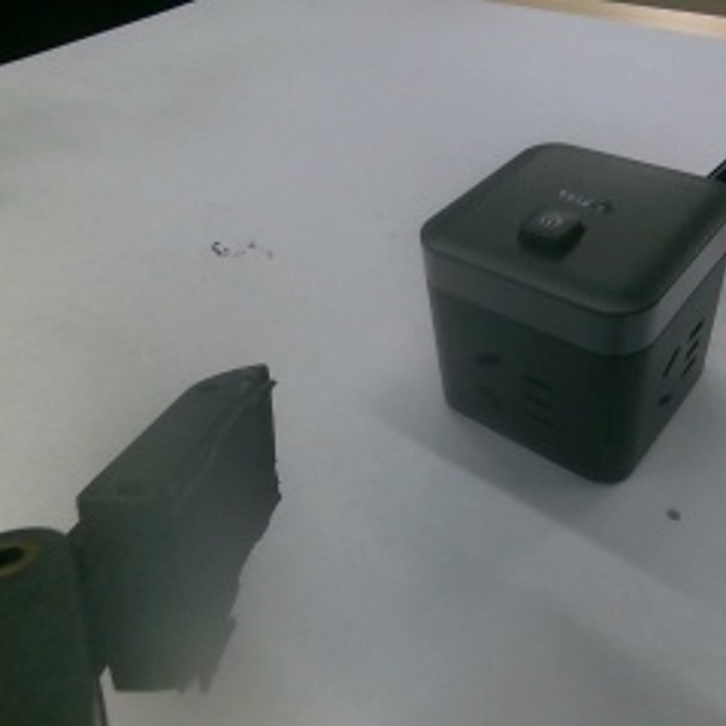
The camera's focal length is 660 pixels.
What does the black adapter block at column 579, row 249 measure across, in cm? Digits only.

7.4

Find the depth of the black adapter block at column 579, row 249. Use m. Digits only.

0.142

